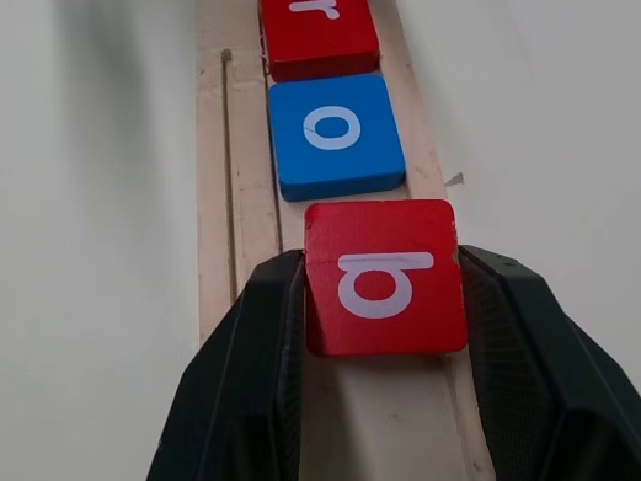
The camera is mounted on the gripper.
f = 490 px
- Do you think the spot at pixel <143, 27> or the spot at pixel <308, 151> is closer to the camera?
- The spot at pixel <308, 151>
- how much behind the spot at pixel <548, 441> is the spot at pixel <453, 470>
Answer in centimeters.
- 3 centimeters
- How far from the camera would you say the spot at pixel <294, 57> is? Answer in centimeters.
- 13 centimeters
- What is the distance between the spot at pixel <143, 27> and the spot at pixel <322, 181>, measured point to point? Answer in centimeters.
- 9 centimeters
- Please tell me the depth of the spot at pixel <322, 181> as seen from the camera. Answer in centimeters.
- 11 centimeters
